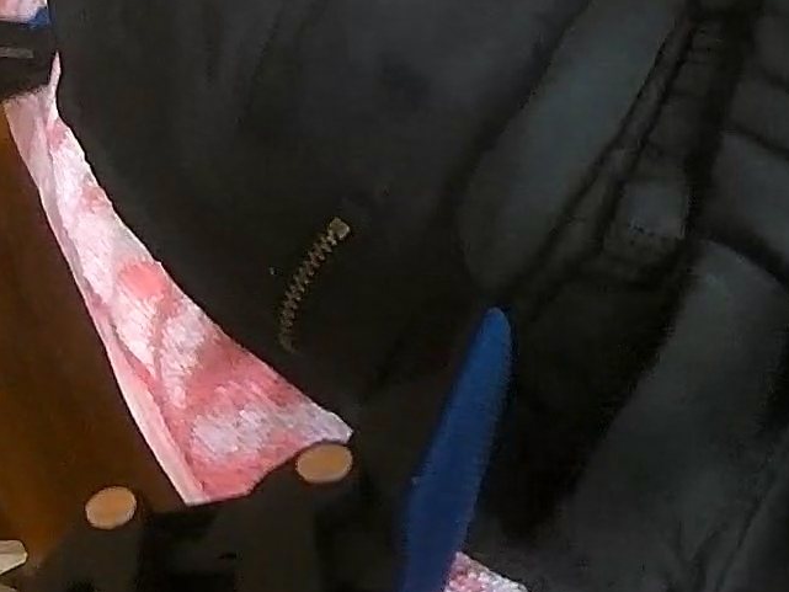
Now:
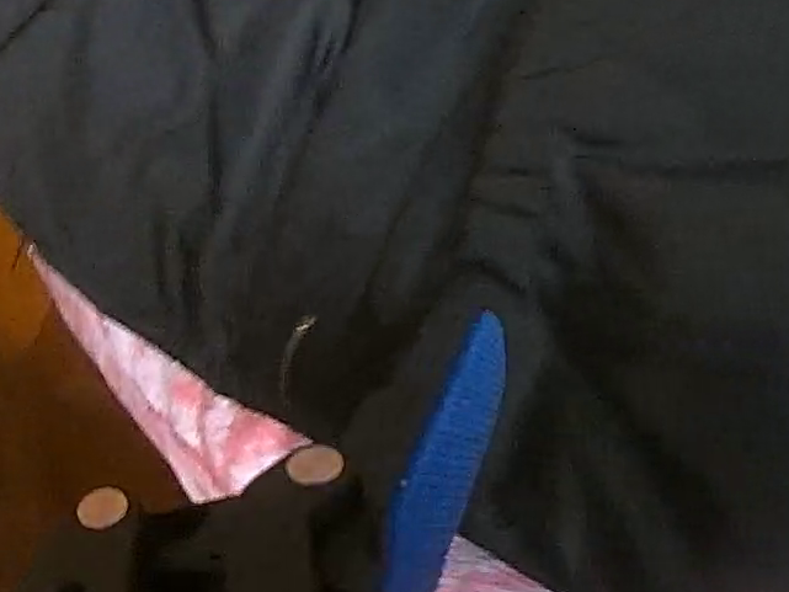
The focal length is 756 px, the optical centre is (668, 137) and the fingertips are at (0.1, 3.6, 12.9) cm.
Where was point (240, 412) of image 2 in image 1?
[213, 335]
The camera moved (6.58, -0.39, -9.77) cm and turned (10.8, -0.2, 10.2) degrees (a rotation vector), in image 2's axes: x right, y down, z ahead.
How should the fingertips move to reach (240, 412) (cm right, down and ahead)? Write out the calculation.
Same point in image 1: (213, 335)
Lens distortion: too large to triangulate
Depth by eye ≈ 26.9 cm
Right of the camera ≈ -18.2 cm
Down from the camera ≈ 11.7 cm
From the fingertips = (right, down, depth) - fingertips = (-18.2, 11.7, 26.9) - (0.1, 3.6, 12.9) = (-18.3, 8.1, 14.0) cm
Would the fingertips close on that exact spot? no
